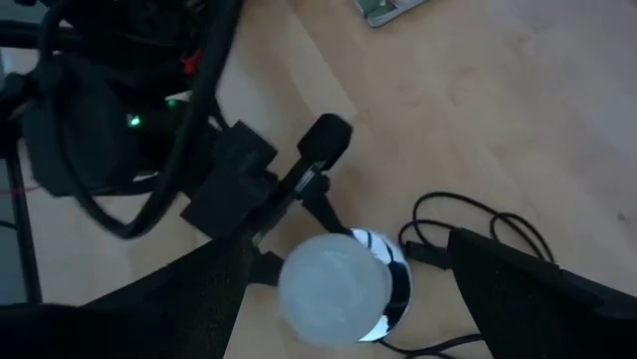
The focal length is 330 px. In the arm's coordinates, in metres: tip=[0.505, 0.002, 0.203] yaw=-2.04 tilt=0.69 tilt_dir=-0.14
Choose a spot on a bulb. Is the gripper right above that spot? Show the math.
Bulb: pixel (333, 284)
Spot straight below the gripper: (388, 262)
Error right in the picture ≈ -0.020 m
Error up in the picture ≈ -0.017 m
Picture right, in the arm's axes = (cos(yaw), sin(yaw)) = (cos(-2.04), sin(-2.04)) = (-0.452, -0.892)
Picture up, in the arm's axes = (-sin(yaw), cos(yaw)) = (0.892, -0.452)
Move = error right × picture right + error up × picture up = -0.020 × (-0.452, -0.892) + (-0.017) × (0.892, -0.452) = (-0.006, 0.026) m
Target = tip + move = (0.505, 0.002) + (-0.006, 0.026) = (0.499, 0.028) m
Distance to move = √((-0.006)² + 0.026²) = 0.027 m
Lined up (within 0.02 m)? 0.027 ≥ 0.02, so no
